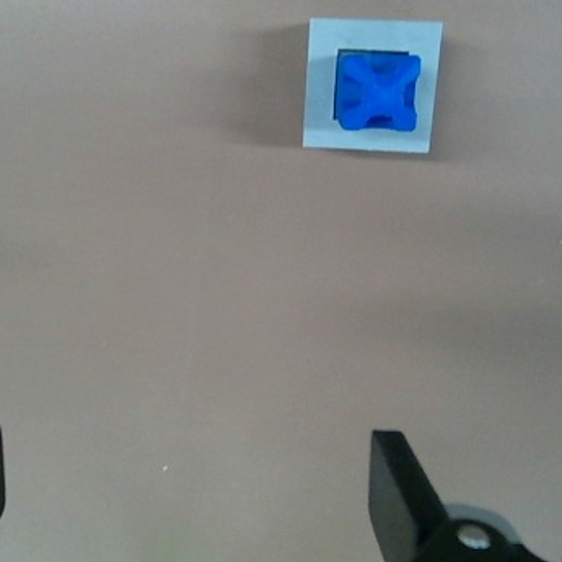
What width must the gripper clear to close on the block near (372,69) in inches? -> 3.5 inches.
